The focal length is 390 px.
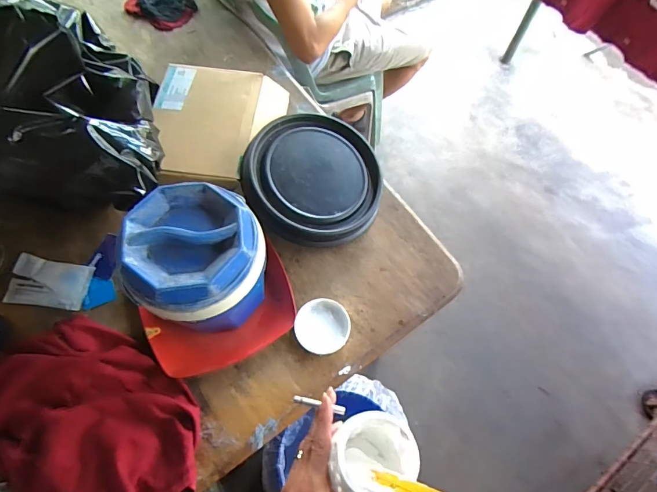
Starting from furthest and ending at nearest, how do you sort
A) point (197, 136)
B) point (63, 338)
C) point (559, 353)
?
point (559, 353)
point (197, 136)
point (63, 338)

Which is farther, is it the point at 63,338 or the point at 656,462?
the point at 656,462

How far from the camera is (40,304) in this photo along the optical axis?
65.8 cm

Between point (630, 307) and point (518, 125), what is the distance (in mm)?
865

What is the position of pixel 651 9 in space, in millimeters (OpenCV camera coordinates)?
(1085, -796, 1323)

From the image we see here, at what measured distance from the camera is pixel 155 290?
0.467 metres

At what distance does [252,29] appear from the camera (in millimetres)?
945

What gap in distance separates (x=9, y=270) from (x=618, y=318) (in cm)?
174.6

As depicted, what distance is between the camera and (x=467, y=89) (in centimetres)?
181.7

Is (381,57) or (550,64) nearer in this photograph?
(381,57)

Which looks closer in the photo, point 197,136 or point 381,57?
point 197,136

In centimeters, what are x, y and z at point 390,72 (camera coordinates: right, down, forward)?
(21.7, -60.6, 137.6)

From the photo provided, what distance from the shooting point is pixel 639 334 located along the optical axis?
1391mm

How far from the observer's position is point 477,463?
1.177 meters

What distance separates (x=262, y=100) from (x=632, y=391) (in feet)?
4.870

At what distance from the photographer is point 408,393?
1265 millimetres

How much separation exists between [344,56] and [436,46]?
952 millimetres

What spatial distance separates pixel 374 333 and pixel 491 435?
0.803m

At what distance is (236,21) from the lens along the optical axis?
0.951m

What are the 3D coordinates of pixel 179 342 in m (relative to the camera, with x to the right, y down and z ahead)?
(-0.248, 0.160, 0.654)

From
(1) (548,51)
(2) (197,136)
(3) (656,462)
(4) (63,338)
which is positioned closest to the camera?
(4) (63,338)

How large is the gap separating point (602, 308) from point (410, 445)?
1.320 m

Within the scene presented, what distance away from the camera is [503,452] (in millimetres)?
1182
